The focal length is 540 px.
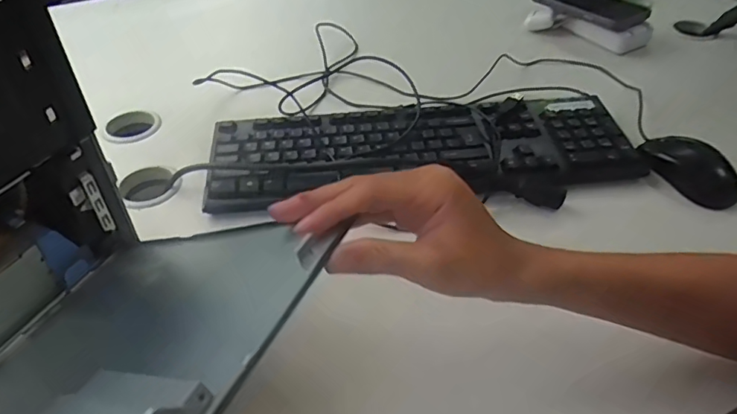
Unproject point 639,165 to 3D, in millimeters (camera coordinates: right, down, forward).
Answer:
(276, -42, 554)

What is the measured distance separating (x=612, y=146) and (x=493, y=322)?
0.889ft

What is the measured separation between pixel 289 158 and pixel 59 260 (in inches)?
8.91

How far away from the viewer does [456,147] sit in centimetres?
56.9

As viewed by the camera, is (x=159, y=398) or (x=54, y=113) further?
(x=54, y=113)

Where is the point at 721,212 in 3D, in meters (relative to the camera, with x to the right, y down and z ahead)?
(0.339, 0.005, 0.522)

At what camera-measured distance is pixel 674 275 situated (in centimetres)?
35.3

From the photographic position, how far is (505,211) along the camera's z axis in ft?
1.742

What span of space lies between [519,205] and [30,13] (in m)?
0.425

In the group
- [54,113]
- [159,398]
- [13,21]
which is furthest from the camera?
[54,113]

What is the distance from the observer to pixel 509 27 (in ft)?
3.272

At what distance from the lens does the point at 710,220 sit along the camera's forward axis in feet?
1.743

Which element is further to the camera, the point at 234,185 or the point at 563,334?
the point at 234,185

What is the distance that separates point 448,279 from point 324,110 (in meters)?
0.409

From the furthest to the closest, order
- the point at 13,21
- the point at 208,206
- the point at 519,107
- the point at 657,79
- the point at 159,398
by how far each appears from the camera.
1. the point at 657,79
2. the point at 519,107
3. the point at 208,206
4. the point at 13,21
5. the point at 159,398

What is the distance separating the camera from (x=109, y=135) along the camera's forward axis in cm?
63.6

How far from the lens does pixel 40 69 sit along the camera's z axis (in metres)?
0.363

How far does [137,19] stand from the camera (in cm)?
97.4

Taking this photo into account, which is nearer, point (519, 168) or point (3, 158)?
point (3, 158)

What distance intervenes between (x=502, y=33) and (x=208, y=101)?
629 millimetres

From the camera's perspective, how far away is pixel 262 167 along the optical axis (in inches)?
21.55

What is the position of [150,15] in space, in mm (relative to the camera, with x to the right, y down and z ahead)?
(-389, -342, 971)

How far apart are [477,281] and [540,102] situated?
14.66 inches
